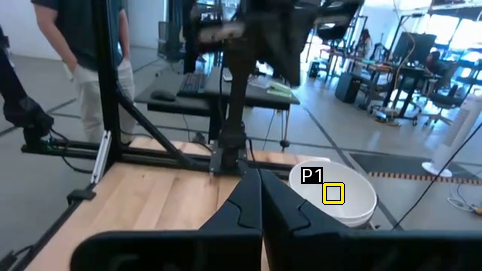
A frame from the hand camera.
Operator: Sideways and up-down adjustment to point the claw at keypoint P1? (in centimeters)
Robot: right: 16.5 cm, down: 20.4 cm
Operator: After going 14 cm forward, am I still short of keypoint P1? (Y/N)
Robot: Y
